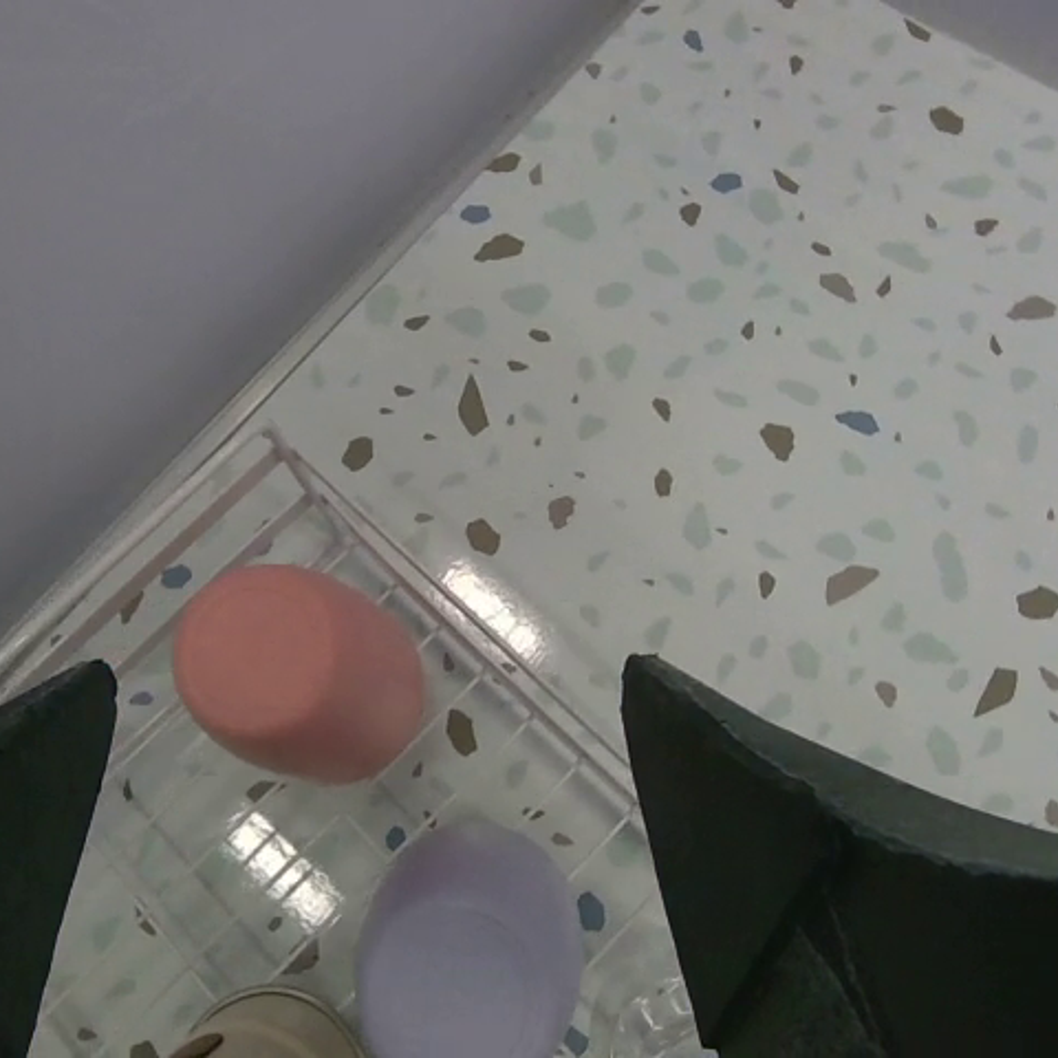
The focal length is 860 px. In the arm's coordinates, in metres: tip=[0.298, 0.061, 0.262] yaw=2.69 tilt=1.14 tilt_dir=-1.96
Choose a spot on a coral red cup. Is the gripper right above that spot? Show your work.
Coral red cup: pixel (298, 673)
Where the gripper would land: (461, 752)
Error right in the image ≈ -0.037 m
Error up in the image ≈ 0.015 m
Image right, in the arm's axes = (cos(yaw), sin(yaw)) = (cos(2.69), sin(2.69)) = (-0.900, 0.436)
Image up, in the arm's axes = (-sin(yaw), cos(yaw)) = (-0.436, -0.900)
Move = error right * image right + error up * image up = -0.037 * (-0.900, 0.436) + 0.015 * (-0.436, -0.900) = (0.027, -0.030) m
Target = tip + move = (0.298, 0.061) + (0.027, -0.030) = (0.325, 0.031) m
Distance to move = sqrt(0.027^2 + (-0.030)^2) = 0.040 m
Lined up (within 0.02 m)? 0.040 >= 0.02, so no
